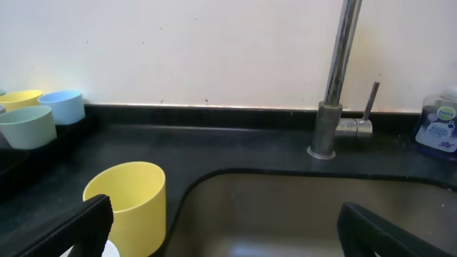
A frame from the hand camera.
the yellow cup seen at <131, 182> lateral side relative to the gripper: left
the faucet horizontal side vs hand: right
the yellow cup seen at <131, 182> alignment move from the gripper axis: 0.111 meters left and 0.102 meters down
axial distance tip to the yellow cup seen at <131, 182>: 0.128 meters
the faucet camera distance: 0.379 meters
